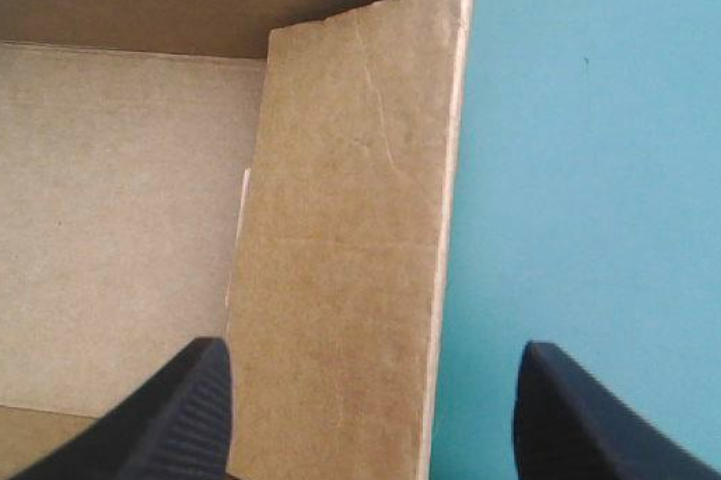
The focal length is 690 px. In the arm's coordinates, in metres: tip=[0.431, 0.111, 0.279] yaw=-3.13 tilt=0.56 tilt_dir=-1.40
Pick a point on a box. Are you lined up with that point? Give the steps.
Box: at (181, 144)
Going straight down, the gripper lands at: (394, 370)
Offset right in the picture ≈ -0.110 m
Offset up in the picture ≈ 0.099 m
Picture right, in the arm's axes = (cos(yaw), sin(yaw)) = (cos(-3.13), sin(-3.13)) = (-1.000, -0.012)
Picture up, in the arm's axes = (-sin(yaw), cos(yaw)) = (0.012, -1.000)
Move = offset right × picture right + offset up × picture up = -0.110 × (-1.000, -0.012) + 0.099 × (0.012, -1.000) = (0.111, -0.098) m
New position = tip + move = (0.431, 0.111) + (0.111, -0.098) = (0.542, 0.013) m
Distance to move = √(0.111² + (-0.098)²) = 0.148 m
Lined up (within 0.02 m)? 0.148 ≥ 0.02, so no
